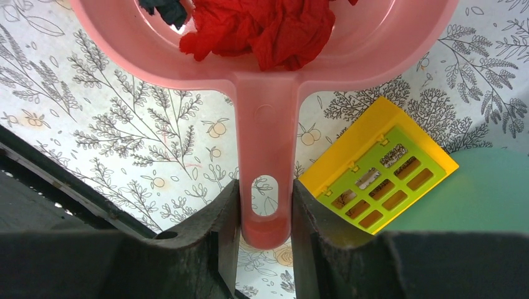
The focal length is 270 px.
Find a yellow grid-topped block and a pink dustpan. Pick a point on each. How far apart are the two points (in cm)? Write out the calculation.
Yellow grid-topped block: at (381, 169), depth: about 17.7 cm
Pink dustpan: at (264, 131), depth: about 11.2 cm
Difference in the image plane: about 7.9 cm
Depth difference = 17.7 - 11.2 = 6.5 cm
Total distance = sqrt(difference in the image plane^2 + depth difference^2) = sqrt(7.9^2 + 6.5^2) = 10.2 cm
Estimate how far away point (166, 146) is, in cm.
20.3
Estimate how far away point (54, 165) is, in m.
0.210
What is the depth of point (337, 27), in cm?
12.6
